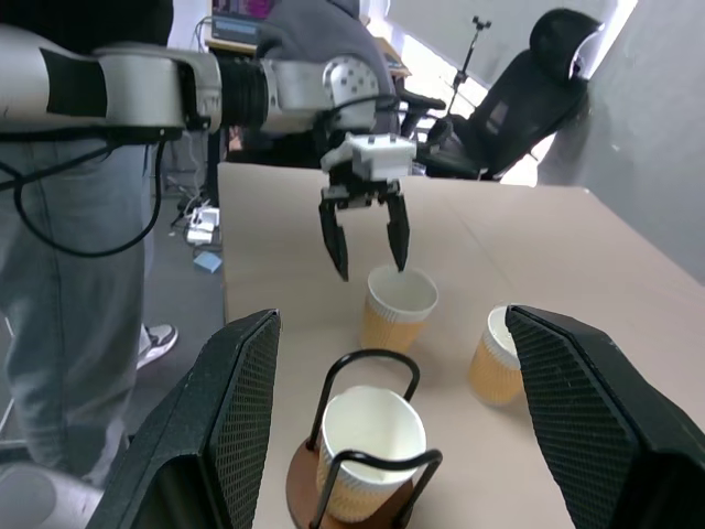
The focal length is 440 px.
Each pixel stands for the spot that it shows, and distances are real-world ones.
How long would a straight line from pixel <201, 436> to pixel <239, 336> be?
Just about 24 mm.
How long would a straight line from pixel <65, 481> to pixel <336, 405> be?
Just about 316 mm.
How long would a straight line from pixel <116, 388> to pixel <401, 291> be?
Just about 596 mm.
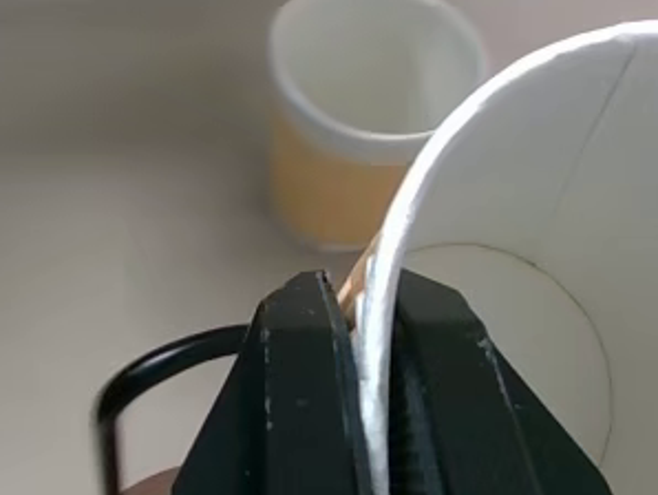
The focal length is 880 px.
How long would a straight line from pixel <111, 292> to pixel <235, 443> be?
Just about 284 mm.
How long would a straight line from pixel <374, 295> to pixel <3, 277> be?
Just about 290 mm.
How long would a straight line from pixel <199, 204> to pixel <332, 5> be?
Just about 102 mm.
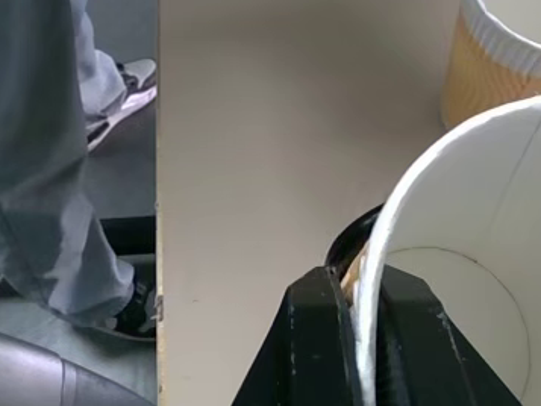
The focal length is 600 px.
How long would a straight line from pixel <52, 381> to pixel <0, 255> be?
Just about 370 mm.
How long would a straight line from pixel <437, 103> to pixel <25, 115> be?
Just about 466 mm.
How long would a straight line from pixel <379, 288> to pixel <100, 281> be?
Just about 858 mm.
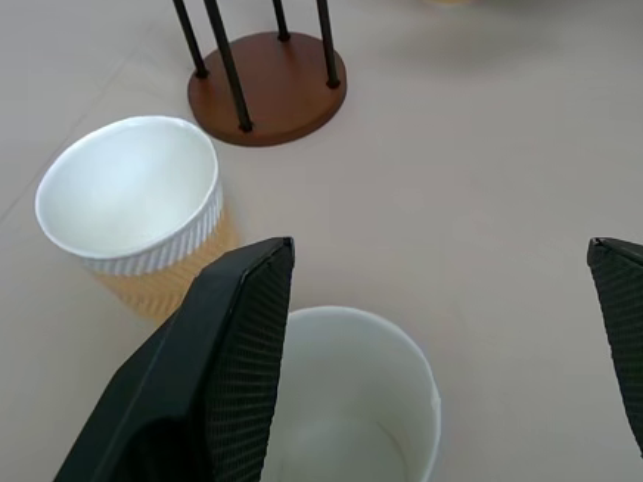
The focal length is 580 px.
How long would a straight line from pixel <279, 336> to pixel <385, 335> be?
Just about 113 mm.
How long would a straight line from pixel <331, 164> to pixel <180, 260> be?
Just about 134 mm.
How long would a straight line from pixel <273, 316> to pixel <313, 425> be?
Just about 174 mm.
